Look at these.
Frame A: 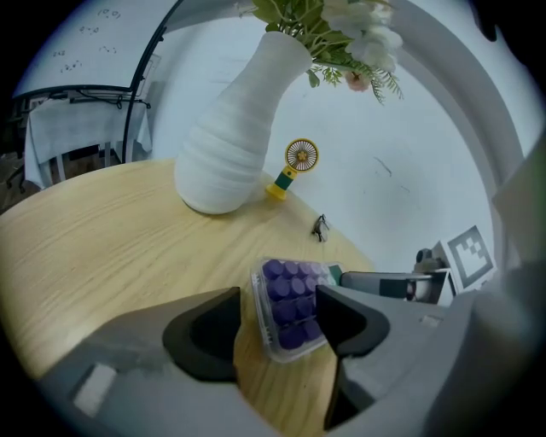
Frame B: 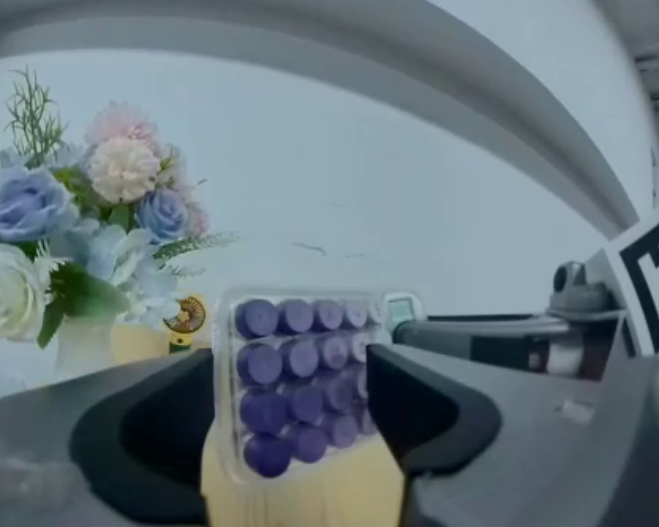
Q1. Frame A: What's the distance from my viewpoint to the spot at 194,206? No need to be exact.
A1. I'd estimate 5 in.

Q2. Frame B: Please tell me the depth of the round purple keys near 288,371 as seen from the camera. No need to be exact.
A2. 4 in or so.

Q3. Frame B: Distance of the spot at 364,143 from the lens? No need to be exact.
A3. 17 in, roughly.

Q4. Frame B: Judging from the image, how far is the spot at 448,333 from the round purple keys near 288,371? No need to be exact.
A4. It's about 4 in.

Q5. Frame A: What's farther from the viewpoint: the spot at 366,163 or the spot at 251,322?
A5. It would be the spot at 366,163.

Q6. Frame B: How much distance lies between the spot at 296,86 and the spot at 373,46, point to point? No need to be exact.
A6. ~8 in

